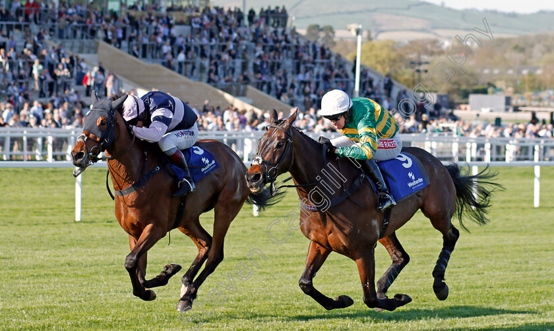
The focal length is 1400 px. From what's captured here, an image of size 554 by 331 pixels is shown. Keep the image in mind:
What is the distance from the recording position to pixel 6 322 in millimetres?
11070

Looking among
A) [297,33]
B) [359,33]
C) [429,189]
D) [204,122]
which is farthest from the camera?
[297,33]

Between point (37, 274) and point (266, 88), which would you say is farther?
point (266, 88)

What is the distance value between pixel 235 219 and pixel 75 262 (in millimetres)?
7005

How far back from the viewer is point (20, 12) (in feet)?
154

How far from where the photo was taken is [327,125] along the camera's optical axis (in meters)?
38.8

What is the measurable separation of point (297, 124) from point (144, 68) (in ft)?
42.2

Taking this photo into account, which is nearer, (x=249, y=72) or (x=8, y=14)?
(x=8, y=14)

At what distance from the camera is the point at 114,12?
55.7 m

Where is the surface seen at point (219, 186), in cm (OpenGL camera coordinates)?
(-55, -21, -1344)

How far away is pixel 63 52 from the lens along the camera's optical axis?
4203 centimetres

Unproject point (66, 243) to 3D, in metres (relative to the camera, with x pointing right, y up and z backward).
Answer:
(-2.78, -1.03, -18.47)

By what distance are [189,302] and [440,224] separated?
247 cm

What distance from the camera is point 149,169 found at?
11766 mm

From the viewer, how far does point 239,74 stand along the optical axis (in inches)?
2203

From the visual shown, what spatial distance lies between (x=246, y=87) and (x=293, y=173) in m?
43.6

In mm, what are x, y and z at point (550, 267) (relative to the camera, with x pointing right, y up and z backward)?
(3364, -1254, -17250)

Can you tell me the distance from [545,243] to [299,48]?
42.4 metres

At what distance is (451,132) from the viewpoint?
142 feet

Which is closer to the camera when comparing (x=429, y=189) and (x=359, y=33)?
(x=429, y=189)

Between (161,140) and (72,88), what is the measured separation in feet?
95.1

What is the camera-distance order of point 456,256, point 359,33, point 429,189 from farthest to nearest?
point 359,33 > point 456,256 > point 429,189

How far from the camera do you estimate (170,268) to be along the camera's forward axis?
12633 mm
